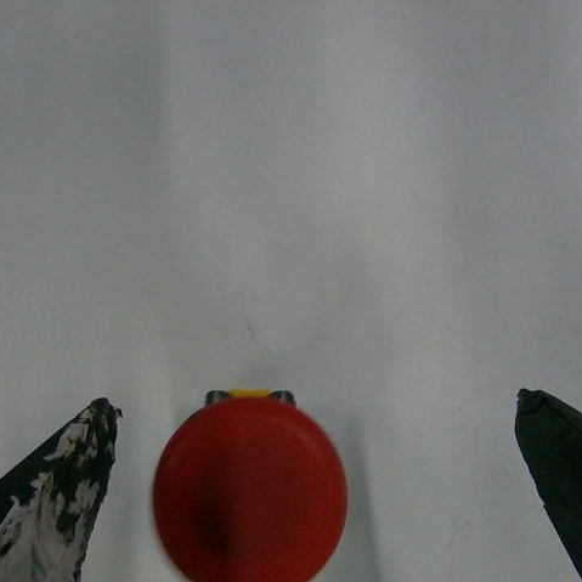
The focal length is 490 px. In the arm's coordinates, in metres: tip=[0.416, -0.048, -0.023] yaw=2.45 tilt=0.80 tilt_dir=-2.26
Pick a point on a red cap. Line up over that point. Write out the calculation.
Red cap: pixel (249, 490)
Spot straight below the gripper: (320, 413)
Gap right in the picture ≈ -0.015 m
Gap up in the picture ≈ -0.015 m
Picture right, in the arm's axes = (cos(yaw), sin(yaw)) = (cos(2.45), sin(2.45)) = (-0.770, 0.638)
Picture up, in the arm's axes = (-sin(yaw), cos(yaw)) = (-0.638, -0.770)
Move = gap right × picture right + gap up × picture up = -0.015 × (-0.770, 0.638) + (-0.015) × (-0.638, -0.770) = (0.021, 0.002) m
Goal = tip + move = (0.416, -0.048) + (0.021, 0.002) = (0.437, -0.046) m
Length of the move = √(0.021² + 0.002²) = 0.021 m
Lined up already (within 0.02 m)? 0.021 ≥ 0.02, so no
